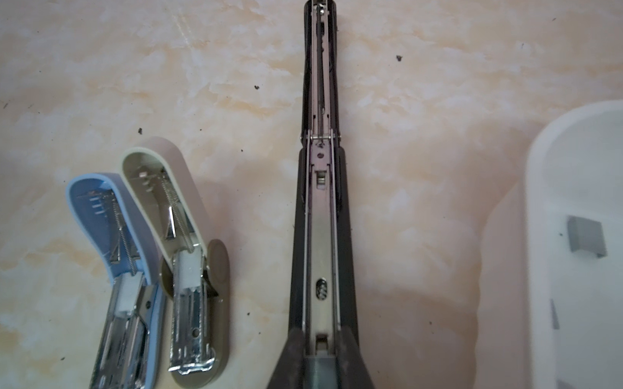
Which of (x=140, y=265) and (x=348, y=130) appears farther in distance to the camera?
(x=348, y=130)

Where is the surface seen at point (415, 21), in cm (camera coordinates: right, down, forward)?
(9.8, -15.2, 23.9)

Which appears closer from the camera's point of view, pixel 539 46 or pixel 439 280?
pixel 439 280

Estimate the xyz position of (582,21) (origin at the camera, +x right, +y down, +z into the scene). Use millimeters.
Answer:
(236, -141, 218)

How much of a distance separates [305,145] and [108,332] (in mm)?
137

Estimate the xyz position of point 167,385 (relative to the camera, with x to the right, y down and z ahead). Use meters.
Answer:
(-0.072, 0.090, 0.131)

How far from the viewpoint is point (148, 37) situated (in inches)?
10.58

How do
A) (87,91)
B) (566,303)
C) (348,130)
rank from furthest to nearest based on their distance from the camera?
(87,91), (348,130), (566,303)

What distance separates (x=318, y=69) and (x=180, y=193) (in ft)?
0.405

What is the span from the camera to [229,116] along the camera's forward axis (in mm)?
209

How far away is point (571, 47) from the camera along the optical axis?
20.6cm

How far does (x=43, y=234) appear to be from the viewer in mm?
179

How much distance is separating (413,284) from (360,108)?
0.125m

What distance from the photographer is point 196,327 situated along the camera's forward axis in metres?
0.125

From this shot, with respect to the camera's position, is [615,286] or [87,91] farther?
[87,91]

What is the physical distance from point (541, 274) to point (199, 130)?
0.710 feet

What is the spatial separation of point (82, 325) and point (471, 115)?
0.917 ft

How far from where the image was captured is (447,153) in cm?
17.4

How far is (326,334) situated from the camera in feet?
0.342

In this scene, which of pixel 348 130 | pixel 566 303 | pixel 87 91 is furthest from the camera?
pixel 87 91

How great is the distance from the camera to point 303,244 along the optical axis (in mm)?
132

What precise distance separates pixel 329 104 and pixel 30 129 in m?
0.257

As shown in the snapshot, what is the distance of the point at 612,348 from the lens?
0.115 meters
